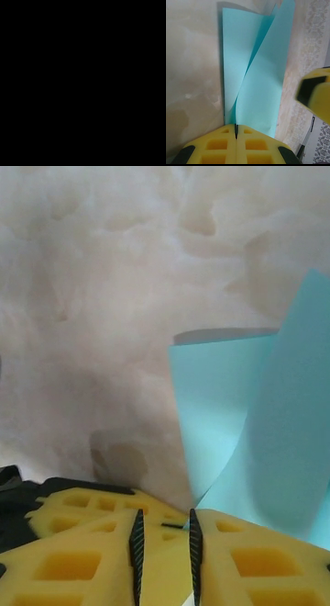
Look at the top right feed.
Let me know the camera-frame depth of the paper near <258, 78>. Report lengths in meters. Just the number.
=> 0.101
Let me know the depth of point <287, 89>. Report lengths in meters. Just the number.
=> 0.197
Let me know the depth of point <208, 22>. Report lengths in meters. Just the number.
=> 0.063
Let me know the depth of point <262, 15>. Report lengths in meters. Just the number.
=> 0.095
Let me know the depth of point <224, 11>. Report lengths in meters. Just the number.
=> 0.069
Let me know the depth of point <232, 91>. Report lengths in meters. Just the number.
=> 0.086
